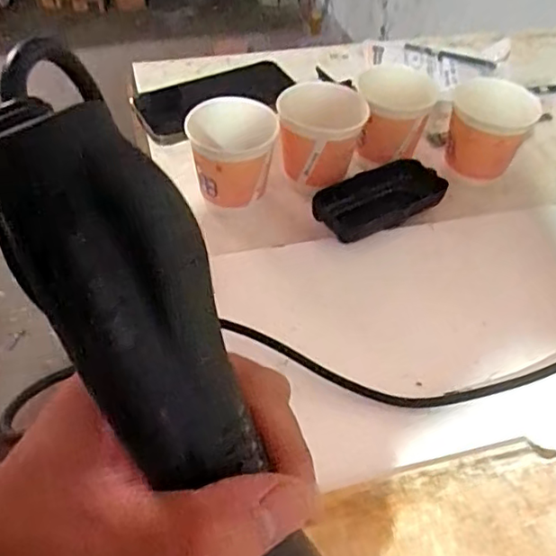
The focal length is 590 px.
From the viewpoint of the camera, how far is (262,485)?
155 millimetres

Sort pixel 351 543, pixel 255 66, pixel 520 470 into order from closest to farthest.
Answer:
pixel 351 543, pixel 520 470, pixel 255 66

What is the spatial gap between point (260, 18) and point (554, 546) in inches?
83.97

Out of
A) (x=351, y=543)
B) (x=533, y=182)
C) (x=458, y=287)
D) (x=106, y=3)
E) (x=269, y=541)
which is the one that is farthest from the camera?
(x=106, y=3)

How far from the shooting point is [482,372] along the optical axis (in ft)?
1.249

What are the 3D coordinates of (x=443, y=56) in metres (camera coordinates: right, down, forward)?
(0.183, -0.244, 0.646)

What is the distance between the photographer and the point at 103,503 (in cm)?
16.2

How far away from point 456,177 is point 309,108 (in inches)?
5.74

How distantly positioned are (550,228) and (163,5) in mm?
1946

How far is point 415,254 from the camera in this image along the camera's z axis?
44.2cm

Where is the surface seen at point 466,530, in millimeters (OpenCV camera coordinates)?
(98, 131, 305)

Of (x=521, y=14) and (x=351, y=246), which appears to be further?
(x=521, y=14)

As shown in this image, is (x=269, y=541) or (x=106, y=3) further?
(x=106, y=3)

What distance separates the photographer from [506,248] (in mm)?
455

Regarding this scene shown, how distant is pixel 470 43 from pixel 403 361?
1.513ft

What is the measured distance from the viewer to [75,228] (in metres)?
0.134

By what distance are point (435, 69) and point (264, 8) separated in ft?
5.439

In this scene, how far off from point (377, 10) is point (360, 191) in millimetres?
1323

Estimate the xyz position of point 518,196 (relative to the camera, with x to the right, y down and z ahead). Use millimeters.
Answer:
(206, -70, 504)

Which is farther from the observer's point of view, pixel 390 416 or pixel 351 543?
pixel 390 416

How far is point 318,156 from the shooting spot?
46.6 centimetres

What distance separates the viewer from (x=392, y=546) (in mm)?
297

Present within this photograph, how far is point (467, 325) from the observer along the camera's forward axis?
1.330ft
